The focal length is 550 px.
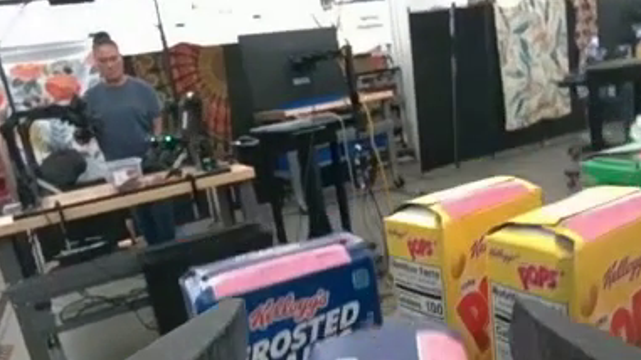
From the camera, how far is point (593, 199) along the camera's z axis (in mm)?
215

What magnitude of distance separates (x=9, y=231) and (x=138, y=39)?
2.750m

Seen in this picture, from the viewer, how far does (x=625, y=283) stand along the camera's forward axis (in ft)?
0.655

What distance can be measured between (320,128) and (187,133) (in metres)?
0.789

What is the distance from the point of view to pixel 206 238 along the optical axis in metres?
2.458

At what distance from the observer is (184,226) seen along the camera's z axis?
3.134m

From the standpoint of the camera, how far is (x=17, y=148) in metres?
2.883

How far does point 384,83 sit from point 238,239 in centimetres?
350.5

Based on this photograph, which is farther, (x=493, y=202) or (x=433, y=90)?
(x=433, y=90)

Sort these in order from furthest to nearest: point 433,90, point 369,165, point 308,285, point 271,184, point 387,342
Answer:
1. point 433,90
2. point 369,165
3. point 271,184
4. point 308,285
5. point 387,342

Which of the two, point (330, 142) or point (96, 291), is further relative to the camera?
point (330, 142)

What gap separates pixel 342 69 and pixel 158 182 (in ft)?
4.742

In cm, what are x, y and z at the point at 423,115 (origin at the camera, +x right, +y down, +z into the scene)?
(100.6, -62.3, 539.3)

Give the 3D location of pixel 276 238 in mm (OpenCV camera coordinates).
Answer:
(-286, 388, 3587)

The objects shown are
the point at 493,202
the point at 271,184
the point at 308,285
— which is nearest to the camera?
the point at 308,285

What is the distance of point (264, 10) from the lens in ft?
18.103

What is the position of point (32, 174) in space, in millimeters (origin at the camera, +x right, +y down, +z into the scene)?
(-1482, -26, 2838)

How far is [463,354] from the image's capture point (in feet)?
0.408

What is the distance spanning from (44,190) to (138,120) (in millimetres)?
736

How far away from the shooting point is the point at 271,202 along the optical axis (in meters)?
3.477

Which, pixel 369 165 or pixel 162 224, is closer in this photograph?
pixel 162 224

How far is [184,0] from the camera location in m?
5.301

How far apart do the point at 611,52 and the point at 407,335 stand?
14.921ft
